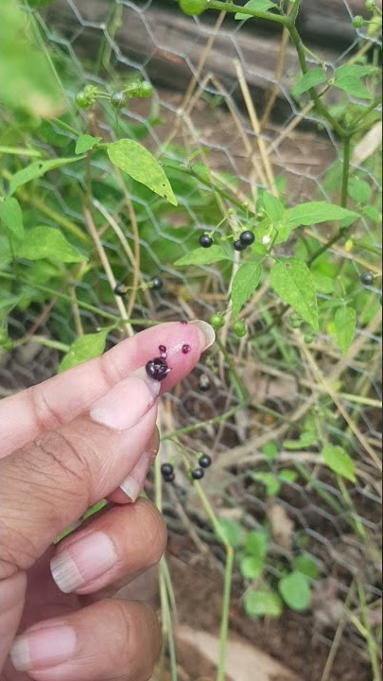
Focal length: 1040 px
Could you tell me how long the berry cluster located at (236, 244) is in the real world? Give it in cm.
Approximately 2.4 cm
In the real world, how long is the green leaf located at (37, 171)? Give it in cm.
Approximately 3.5 cm
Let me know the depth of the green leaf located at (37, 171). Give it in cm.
Approximately 46.9 cm
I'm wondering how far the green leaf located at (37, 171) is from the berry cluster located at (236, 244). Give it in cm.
Approximately 9.7 cm
